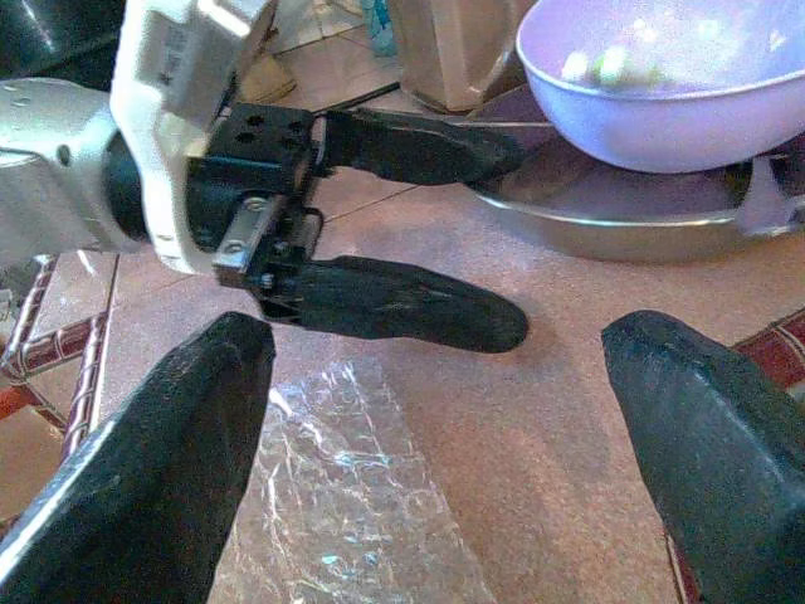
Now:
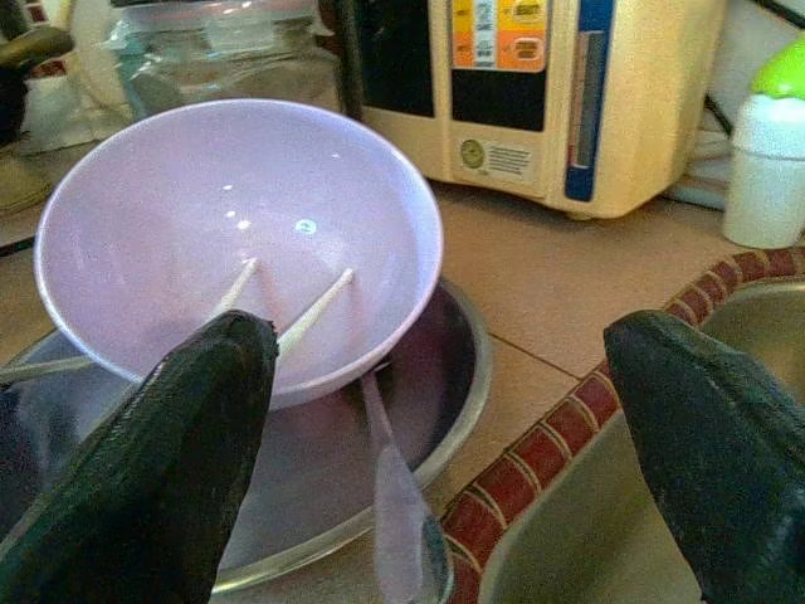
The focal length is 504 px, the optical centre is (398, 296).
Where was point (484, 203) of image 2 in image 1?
hidden
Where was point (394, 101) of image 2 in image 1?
out of view
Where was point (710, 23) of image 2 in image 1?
out of view
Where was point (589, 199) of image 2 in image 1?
out of view
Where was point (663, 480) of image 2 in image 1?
on the gripper
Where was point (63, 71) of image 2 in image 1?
out of view
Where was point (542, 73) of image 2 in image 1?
out of view
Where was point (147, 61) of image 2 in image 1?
out of view
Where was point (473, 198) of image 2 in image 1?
hidden
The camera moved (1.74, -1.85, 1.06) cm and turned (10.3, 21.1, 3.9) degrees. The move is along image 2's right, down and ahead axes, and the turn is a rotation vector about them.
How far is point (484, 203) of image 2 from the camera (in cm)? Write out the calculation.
Same point in image 1: hidden, so can't triangulate
Estimated depth ≈ 35.5 cm
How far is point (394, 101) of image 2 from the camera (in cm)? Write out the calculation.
Same point in image 1: out of view, so can't triangulate
Estimated depth ≈ 36.1 cm
